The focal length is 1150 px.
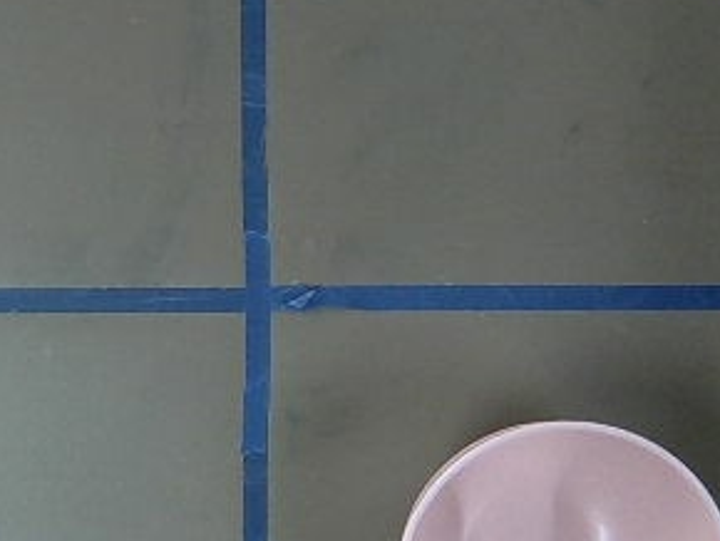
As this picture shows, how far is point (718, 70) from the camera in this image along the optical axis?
467 millimetres

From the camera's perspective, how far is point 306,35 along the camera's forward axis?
450 mm

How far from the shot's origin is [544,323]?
467 millimetres

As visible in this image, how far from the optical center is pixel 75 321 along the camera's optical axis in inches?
17.59

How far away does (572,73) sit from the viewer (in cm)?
46.2

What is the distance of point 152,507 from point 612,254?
20.6 centimetres

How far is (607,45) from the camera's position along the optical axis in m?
0.462

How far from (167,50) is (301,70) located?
0.052 m

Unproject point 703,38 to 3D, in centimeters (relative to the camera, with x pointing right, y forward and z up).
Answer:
(12.9, 46.6, 8.8)

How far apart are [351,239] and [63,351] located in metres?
0.122

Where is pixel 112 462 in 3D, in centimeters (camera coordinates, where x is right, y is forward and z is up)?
(-9.8, 45.1, -7.7)

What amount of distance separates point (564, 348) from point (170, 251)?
0.160m

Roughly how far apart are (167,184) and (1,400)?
0.109m

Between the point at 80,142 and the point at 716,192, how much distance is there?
24.6 centimetres

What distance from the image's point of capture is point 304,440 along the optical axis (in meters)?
0.460

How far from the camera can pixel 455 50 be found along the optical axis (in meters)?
0.456

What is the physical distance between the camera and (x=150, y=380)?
451 millimetres

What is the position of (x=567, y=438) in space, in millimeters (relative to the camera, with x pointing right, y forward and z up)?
(76, 439, -62)
